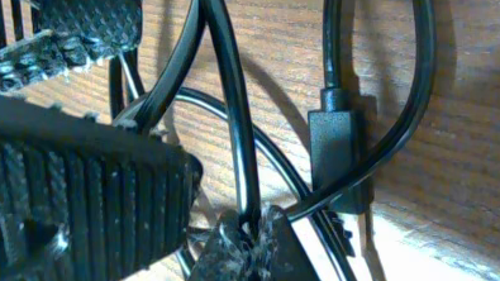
**If the gripper were to line up with the black plug located at (336, 132), would it shift left or right?**
Right

**In the robot's wrist image, does the tool tip move up or down to aim at the black plug located at (336, 132)?**
Up

**Compute the distance along the gripper's forward axis from the finger tips to the black plug located at (336, 132).**
~2 centimeters

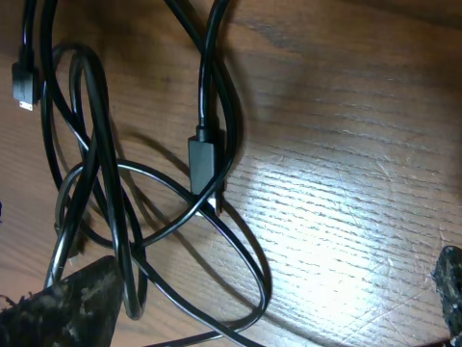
**If the gripper were to line up with the black plug located at (26, 81), would it shift left or right?**
Left

**In the robot's wrist image, does the tool tip move up or down to aim at the black plug located at (26, 81)?**
Up

**Compute the distance along the gripper's forward axis from the finger tips to the black plug located at (26, 81).**
~9 centimeters

